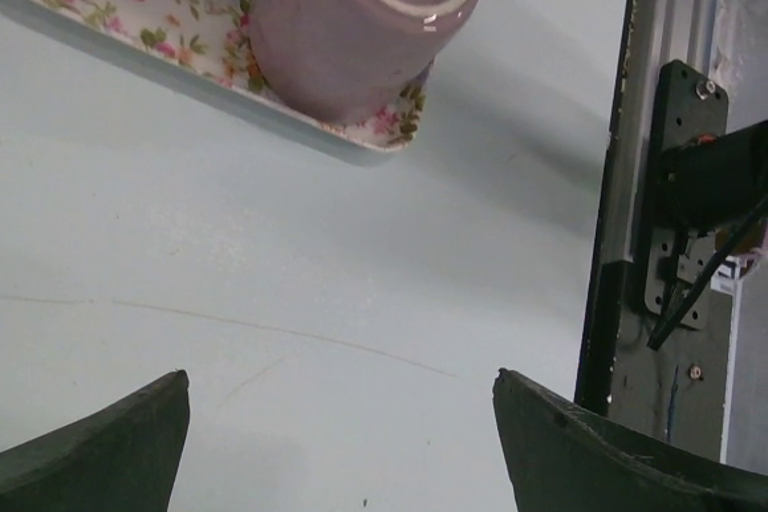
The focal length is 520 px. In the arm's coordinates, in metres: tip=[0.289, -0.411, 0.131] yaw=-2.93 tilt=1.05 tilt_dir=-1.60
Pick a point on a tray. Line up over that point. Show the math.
Tray: at (200, 36)
Going straight down, the gripper lands at: (254, 384)
Gap right in the image ≈ -0.033 m
Gap up in the image ≈ 0.175 m
Image right, in the arm's axes = (cos(yaw), sin(yaw)) = (cos(-2.93), sin(-2.93)) = (-0.978, -0.210)
Image up, in the arm's axes = (-sin(yaw), cos(yaw)) = (0.210, -0.978)
Move = gap right × image right + gap up × image up = -0.033 × (-0.978, -0.210) + 0.175 × (0.210, -0.978) = (0.069, -0.164) m
Goal = tip + move = (0.289, -0.411) + (0.069, -0.164) = (0.358, -0.575) m
Distance to move = √(0.069² + (-0.164)²) = 0.178 m
Lined up before the move (within 0.02 m)? 0.178 ≥ 0.02, so no
